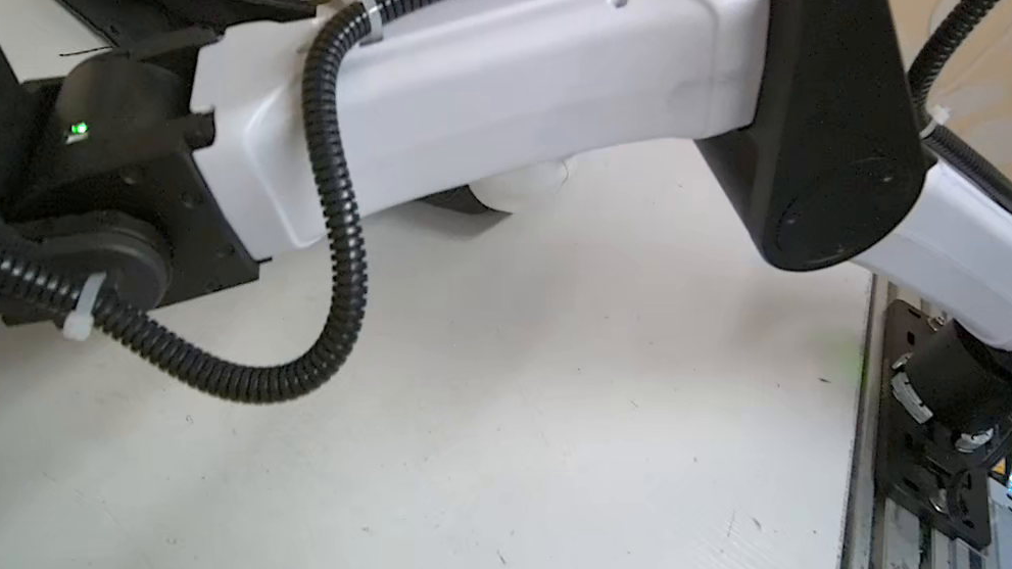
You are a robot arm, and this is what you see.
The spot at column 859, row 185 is 20cm above the table.
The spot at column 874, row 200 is 20cm above the table.
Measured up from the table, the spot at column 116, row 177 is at 16cm.
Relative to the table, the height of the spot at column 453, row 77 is 20cm.
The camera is 31cm above the table.
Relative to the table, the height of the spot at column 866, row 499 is 0cm.
